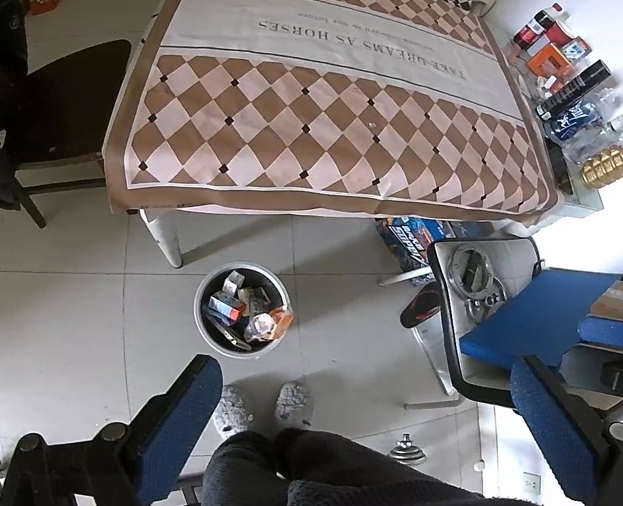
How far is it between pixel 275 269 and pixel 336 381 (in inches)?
17.22

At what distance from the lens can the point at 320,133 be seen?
0.527 metres

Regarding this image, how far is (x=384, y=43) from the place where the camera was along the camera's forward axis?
0.655 meters

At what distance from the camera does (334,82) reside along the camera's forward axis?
22.53 inches

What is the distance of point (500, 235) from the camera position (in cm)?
109.5

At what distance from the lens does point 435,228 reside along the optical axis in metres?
1.073

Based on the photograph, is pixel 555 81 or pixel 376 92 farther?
pixel 555 81

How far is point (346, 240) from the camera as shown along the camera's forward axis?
1.313 meters

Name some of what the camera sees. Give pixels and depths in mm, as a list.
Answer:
- round grey trash bin (242, 310): 879 mm
- table (328, 107): 549 mm

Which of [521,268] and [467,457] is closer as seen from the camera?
[521,268]

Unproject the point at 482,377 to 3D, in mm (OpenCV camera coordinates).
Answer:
(419, 317, 763)

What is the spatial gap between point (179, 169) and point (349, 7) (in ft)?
1.845

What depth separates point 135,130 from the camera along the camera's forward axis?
444 millimetres

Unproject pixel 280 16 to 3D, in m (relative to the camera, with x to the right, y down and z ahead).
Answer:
(-0.082, -0.478, 0.596)

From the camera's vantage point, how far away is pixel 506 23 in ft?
3.440

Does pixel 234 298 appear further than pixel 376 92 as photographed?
Yes

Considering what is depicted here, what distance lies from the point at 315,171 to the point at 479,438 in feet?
4.412

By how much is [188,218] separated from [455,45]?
0.994 meters
